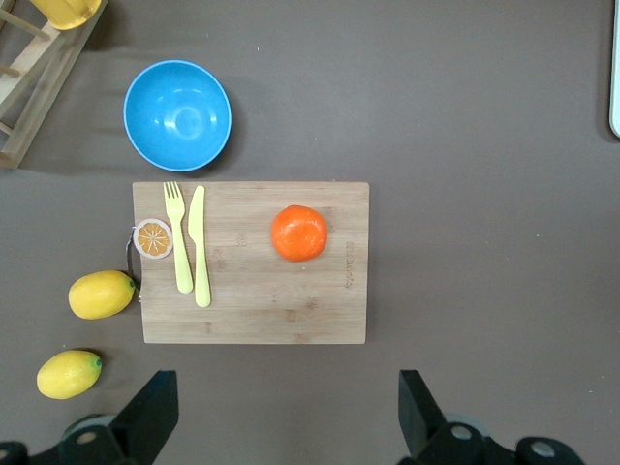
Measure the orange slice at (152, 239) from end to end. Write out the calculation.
Physical size: about 5.6 cm
Endpoints: (152, 218), (152, 258)
Apparent size = 258 - 218 = 40 px
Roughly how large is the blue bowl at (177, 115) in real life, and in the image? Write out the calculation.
Physical size: about 13.5 cm
Endpoints: (177, 60), (177, 170)
Apparent size = 170 - 60 = 110 px
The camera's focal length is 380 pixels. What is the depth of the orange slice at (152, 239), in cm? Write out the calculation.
Distance from the camera = focal length * physical size / apparent size = 380 * 5.6 / 40 = 53.2 cm
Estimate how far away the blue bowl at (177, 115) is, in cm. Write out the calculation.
Distance from the camera = focal length * physical size / apparent size = 380 * 13.5 / 110 = 46.6 cm
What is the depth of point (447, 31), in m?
0.505
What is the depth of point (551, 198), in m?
0.540
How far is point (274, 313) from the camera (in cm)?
54.8
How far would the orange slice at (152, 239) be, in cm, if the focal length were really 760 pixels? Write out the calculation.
Distance from the camera = focal length * physical size / apparent size = 760 * 5.6 / 40 = 106.4 cm
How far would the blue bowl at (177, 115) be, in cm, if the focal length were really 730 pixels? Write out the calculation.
Distance from the camera = focal length * physical size / apparent size = 730 * 13.5 / 110 = 89.6 cm
